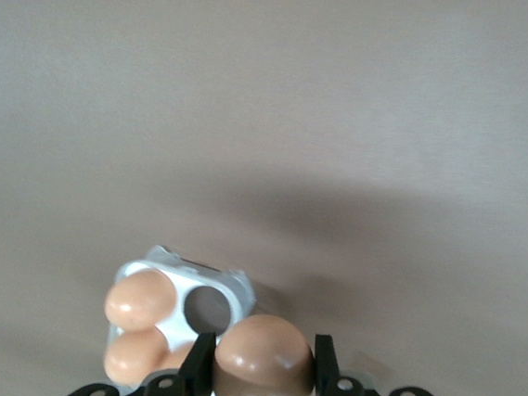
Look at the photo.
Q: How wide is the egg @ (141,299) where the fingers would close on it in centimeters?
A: roughly 5 cm
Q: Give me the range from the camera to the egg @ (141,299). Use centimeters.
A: roughly 24 cm
